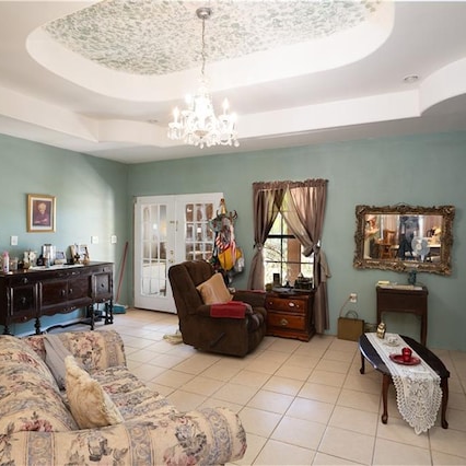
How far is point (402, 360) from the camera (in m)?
2.713
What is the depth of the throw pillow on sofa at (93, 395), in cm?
137.3
